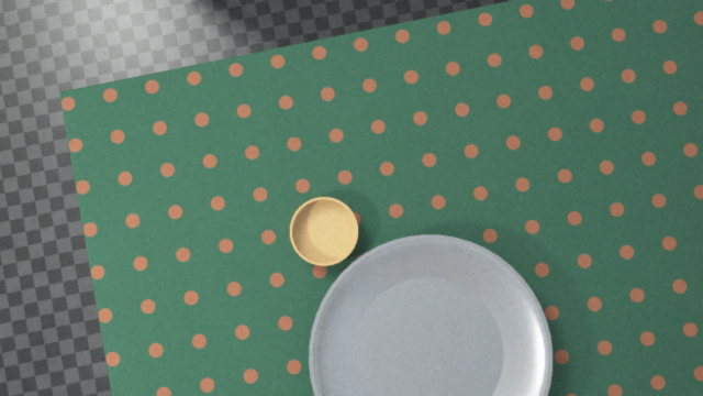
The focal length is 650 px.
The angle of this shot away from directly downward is 4°.
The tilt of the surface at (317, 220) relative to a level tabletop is 0°.
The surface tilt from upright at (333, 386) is 65°.
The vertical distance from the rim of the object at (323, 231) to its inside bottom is 8 mm.
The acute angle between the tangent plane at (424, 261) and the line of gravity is 70°.
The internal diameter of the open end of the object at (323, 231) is 49 mm.
